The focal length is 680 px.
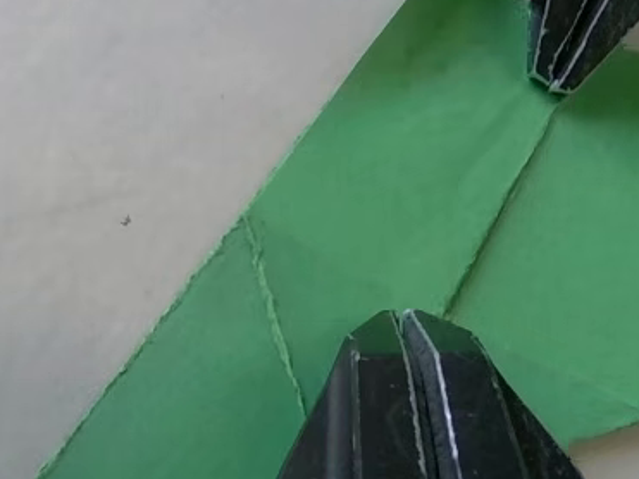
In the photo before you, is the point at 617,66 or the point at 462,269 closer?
the point at 462,269

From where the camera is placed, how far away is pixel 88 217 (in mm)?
111

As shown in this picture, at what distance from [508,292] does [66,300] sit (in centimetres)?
6.8

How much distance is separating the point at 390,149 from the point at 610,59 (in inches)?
2.06

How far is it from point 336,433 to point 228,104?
2.94 inches

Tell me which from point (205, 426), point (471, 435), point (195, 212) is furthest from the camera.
point (195, 212)

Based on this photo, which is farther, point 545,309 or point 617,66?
point 617,66

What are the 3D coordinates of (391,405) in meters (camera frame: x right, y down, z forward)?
(0.007, 0.017, 0.068)

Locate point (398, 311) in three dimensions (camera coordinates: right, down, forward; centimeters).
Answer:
(1.2, 1.1, 10.2)

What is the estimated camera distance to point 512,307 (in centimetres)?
10.5

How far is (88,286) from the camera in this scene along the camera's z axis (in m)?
0.104

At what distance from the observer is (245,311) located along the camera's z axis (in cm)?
9.9

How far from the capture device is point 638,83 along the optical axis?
13.1cm

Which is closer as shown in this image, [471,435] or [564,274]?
[471,435]

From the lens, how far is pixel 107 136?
4.71 inches

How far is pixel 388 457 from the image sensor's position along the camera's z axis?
2.45 inches

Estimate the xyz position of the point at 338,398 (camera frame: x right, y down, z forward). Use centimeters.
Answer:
(0.2, 1.7, 7.2)

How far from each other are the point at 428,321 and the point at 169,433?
0.121 ft

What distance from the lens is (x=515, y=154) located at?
4.66 inches

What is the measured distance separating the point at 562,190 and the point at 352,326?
0.047 m

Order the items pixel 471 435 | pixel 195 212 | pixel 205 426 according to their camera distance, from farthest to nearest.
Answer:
1. pixel 195 212
2. pixel 205 426
3. pixel 471 435

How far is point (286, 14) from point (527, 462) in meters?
0.102

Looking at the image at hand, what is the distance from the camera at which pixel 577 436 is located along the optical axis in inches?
3.72
